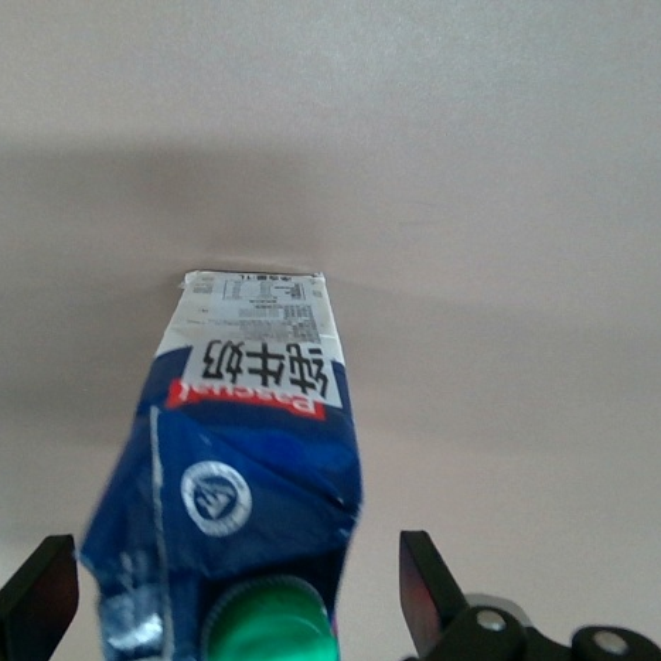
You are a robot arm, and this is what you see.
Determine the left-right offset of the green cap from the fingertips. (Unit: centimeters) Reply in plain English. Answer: Just about 0.9 cm to the right.
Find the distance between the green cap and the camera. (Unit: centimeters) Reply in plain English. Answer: I'd say 12.3 cm.
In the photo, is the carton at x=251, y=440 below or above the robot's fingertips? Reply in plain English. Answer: The carton at x=251, y=440 appears above the robot's fingertips in the photo.
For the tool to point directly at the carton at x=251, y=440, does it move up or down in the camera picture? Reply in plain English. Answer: Up, in the image.
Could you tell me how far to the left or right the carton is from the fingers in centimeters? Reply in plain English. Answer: Probably 0.4 cm to the right.
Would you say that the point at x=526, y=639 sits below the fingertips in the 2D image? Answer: Yes.
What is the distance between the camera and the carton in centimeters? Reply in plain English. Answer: Somewhere near 14.4 cm.
